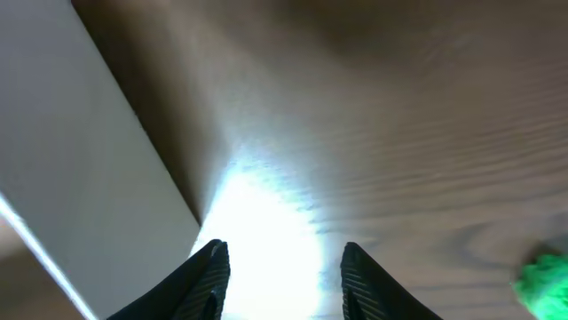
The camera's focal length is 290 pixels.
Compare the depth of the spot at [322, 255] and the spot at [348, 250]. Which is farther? the spot at [322, 255]
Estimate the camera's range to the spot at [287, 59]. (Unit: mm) 171 millimeters
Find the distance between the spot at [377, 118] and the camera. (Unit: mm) 182 millimeters
